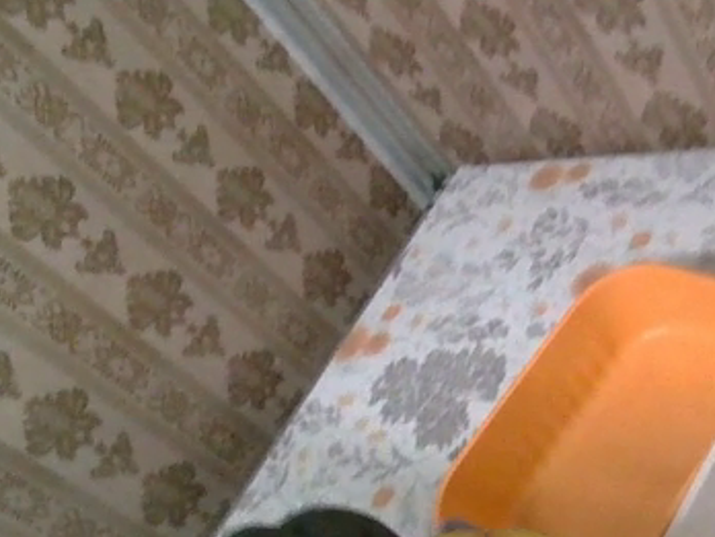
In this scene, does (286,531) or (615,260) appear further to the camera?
(615,260)

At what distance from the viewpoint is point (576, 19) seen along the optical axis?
0.678 m

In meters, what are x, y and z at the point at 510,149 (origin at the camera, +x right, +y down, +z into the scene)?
(0.172, -0.133, 0.884)

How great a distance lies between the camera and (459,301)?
0.773 metres

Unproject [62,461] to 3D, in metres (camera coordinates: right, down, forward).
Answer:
(-0.266, 0.177, 0.780)

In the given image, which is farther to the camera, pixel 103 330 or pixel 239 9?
pixel 239 9

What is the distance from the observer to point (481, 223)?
837 mm

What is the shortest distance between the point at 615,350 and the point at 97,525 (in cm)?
51.9

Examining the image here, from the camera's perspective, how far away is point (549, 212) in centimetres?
77.2

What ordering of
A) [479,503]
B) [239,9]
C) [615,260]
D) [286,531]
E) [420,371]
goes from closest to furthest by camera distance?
[286,531] < [479,503] < [615,260] < [420,371] < [239,9]

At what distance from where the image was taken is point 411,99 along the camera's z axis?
921mm

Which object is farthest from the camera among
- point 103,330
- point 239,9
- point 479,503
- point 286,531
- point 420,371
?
point 239,9

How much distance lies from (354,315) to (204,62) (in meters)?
0.328

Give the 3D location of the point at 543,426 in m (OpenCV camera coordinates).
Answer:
(0.134, 0.114, 0.567)

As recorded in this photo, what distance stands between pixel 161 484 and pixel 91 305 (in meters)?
0.193

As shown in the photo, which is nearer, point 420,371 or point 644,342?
point 644,342

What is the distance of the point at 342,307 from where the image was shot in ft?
3.135

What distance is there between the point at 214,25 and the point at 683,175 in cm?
49.1

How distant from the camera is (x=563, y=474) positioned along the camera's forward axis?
1.824 feet

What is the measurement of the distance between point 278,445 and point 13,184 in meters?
0.337

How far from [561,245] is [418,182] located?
0.302 m

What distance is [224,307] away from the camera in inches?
34.20

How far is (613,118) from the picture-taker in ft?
2.458
